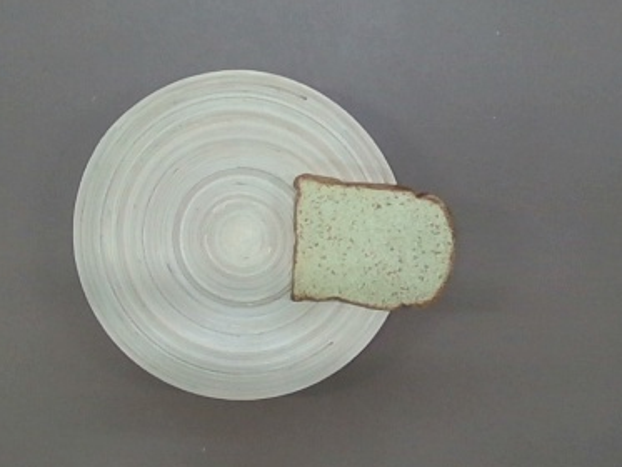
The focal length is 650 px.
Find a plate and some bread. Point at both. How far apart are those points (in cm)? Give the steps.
Plate: pixel (187, 296), depth ≈ 61.4 cm
Bread: pixel (371, 244), depth ≈ 56.3 cm
Difference in the image plane ≈ 17.5 cm
Depth difference = 61.4 − 56.3 = 5.1 cm
Straight-line distance = √(difference in the image plane² + depth difference²) = √(17.5² + 5.1²) = 18.2 cm
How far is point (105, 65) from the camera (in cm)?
58.9
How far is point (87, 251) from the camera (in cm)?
58.7
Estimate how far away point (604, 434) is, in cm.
64.9
